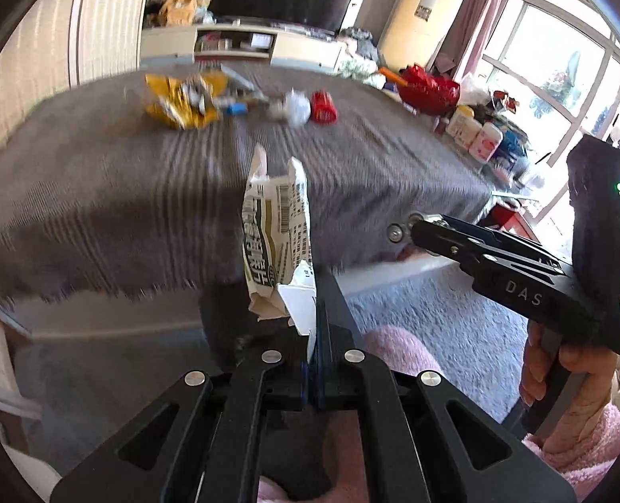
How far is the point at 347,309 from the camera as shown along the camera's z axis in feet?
1.085

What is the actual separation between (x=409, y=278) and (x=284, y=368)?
71.0 cm

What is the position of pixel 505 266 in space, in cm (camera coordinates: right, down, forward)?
(9.1, 0.8, 8.8)

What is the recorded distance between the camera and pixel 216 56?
1152mm

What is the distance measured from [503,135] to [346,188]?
22.66 inches

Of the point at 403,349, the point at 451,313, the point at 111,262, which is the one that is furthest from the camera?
the point at 451,313

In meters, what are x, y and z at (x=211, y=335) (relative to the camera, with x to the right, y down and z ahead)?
(-0.115, 0.100, 0.261)

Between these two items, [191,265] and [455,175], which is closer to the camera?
[191,265]

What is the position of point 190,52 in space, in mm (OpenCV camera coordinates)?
(-736, -1203, 987)

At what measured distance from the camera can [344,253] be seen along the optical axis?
0.345 metres

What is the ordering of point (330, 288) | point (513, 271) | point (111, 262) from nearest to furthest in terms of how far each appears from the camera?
point (513, 271)
point (111, 262)
point (330, 288)

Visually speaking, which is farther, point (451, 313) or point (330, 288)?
point (451, 313)

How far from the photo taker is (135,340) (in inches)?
15.43

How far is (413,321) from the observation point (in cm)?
62.5

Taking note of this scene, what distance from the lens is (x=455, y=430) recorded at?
0.042 metres

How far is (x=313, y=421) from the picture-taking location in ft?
1.287

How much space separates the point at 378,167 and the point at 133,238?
275 mm

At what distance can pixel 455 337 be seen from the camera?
24.62 inches

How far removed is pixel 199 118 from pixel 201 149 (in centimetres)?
5.1

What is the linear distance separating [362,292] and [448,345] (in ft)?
1.072

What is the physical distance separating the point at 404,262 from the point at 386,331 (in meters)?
0.230

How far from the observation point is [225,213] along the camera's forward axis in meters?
0.206

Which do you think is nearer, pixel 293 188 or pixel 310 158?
pixel 293 188
